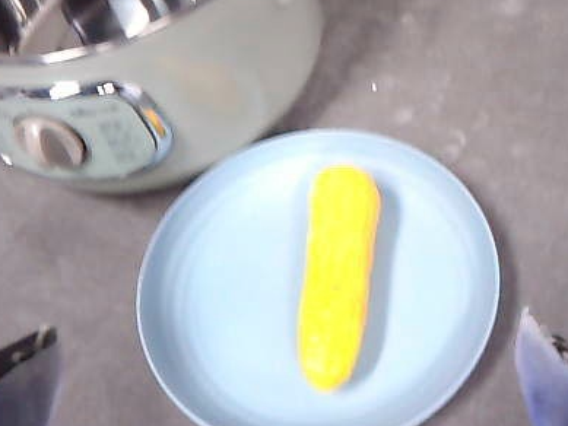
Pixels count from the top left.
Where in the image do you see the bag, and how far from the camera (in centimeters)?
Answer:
no bag in view
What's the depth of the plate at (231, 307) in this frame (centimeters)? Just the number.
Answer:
38.0
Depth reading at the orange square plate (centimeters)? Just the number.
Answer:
not found
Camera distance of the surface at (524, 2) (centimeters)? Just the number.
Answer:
47.7
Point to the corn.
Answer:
(338, 273)
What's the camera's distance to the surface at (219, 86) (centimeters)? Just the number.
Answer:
37.6
